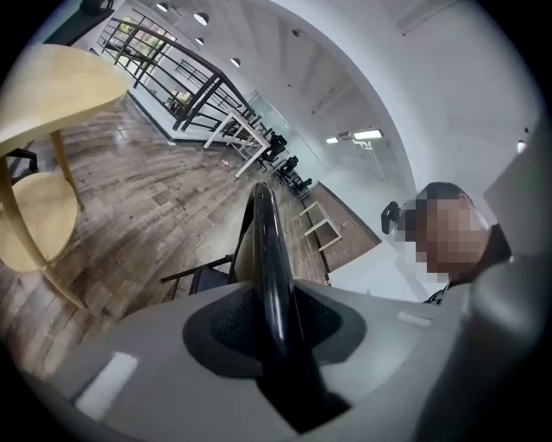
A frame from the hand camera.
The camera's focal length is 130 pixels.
(1) What distance is the surface at x=338, y=273 from the camera at?
Solution: 7.8 ft
(2) what depth is the surface at x=223, y=148 at
Solution: 8.2 ft
(3) Depth of the surface at x=179, y=249 from the viewer?
Solution: 2.4 ft
(4) Which object has the greater depth, the surface at x=318, y=210 or the surface at x=383, y=260?
Solution: The surface at x=318, y=210
